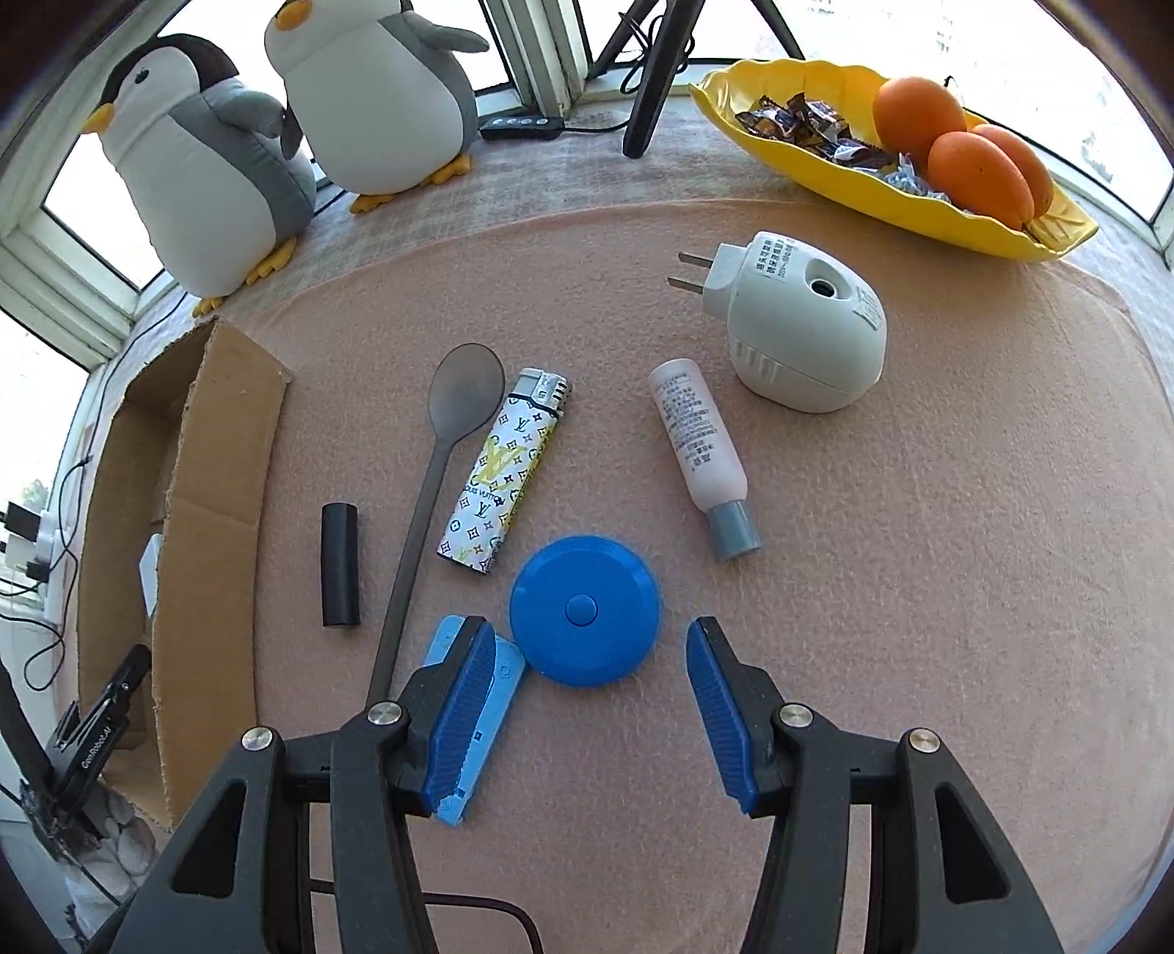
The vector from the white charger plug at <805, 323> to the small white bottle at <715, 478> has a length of 0.059m.
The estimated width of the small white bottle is 0.019m.
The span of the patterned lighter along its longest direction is 0.080m.
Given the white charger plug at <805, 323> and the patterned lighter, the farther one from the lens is the patterned lighter.
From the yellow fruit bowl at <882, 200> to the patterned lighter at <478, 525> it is 0.227m.
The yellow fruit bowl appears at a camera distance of 0.138m.
